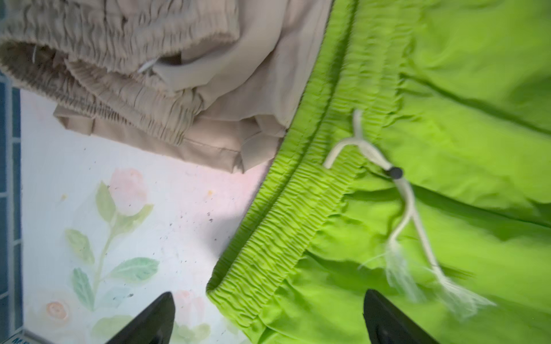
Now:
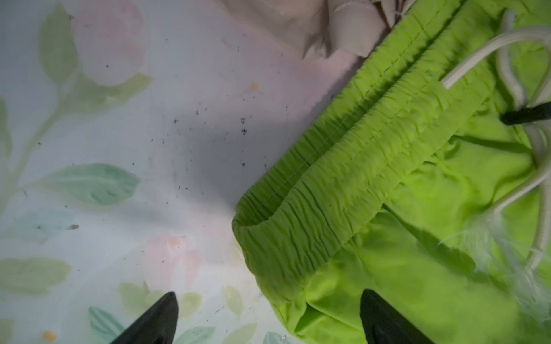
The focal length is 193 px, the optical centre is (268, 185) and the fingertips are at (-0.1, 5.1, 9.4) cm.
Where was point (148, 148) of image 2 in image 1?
[159, 243]
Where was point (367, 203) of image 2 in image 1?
[289, 256]
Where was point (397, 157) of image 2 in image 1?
[308, 218]
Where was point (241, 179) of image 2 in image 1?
[216, 248]
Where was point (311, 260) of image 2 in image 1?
[258, 299]
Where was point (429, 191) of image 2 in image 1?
[340, 233]
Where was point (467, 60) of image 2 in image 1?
[336, 147]
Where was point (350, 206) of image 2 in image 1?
[277, 260]
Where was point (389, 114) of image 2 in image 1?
[294, 192]
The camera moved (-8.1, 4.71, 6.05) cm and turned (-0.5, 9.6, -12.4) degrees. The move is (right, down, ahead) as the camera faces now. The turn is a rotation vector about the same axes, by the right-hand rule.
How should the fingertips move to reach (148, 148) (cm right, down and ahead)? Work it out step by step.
In image 1: (159, 243)
Lens distortion: small, but non-square pixels can throw off triangulation
Estimated depth ≈ 12.1 cm
Right of the camera = (x − centre x) × depth / focal length = (148 − 268) × 12.1 / 193 = -7.5 cm
Down from the camera = (y − centre y) × depth / focal length = (148 − 185) × 12.1 / 193 = -2.3 cm
Offset = (right, down, depth) − fingertips = (-7.5, -2.3, 12.1) − (-0.1, 5.1, 9.4) = (-7.4, -7.4, 2.7) cm
If I closed now, would that point be between the fingertips? no
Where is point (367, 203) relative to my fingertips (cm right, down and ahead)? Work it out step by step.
In image 1: (289, 256)
Lens distortion: small
Corrected for the turn = (289, 256) rotated by (0.5, -9.6, 12.4) degrees = (241, 254)
Disparity in x = 241 − 367 = -126 px
Pixels from centre = 241 − 268 = -27 px
Depth = (focal length × move right − pixels from centre × move ahead) / disparity = (193 × (-8.1) − (-27) × 6.05) / (-126) = (-1563.3 − (-163.35)) / (-126) = -1399.95 / (-126) = 11.1 cm
Right of the camera = (x − centre x) × depth / focal length = (367 − 268) × 11.1 / 193 = 5.7 cm
Down from the camera = (y − centre y) × depth / focal length = (203 − 185) × 11.1 / 193 = 1.0 cm
Offset = (right, down, depth) − fingertips = (5.7, 1.0, 11.1) − (-0.1, 5.1, 9.4) = (5.8, -4.1, 1.7) cm
If I closed now, would that point be between the fingertips? no
